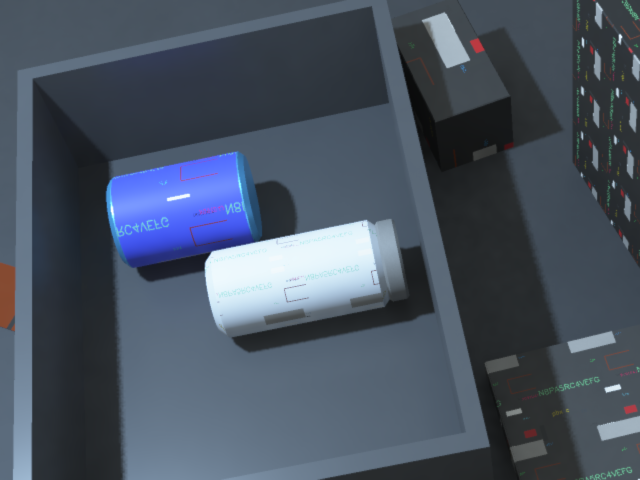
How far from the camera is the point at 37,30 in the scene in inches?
48.12

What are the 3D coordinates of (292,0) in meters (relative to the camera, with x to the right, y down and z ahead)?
(-0.026, -0.223, 1.189)

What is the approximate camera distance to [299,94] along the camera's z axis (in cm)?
107.2

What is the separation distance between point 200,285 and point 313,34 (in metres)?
0.220

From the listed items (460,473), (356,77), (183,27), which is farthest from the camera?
(183,27)

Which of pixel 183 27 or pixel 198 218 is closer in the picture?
pixel 198 218

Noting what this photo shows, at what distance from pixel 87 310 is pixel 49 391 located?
0.143m

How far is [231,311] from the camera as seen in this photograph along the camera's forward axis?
93.9 centimetres

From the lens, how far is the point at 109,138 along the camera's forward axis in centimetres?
108.5

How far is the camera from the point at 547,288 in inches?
38.16

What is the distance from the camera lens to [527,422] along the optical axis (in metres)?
0.889

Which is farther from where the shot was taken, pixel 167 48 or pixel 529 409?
pixel 167 48

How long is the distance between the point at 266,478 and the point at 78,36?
1.891ft

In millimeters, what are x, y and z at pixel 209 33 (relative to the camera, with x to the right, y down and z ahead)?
(-88, -164, 1012)

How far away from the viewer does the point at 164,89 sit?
104.6 cm

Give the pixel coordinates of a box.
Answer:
[452, 85]

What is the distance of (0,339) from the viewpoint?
1.025m

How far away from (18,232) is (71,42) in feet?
1.086
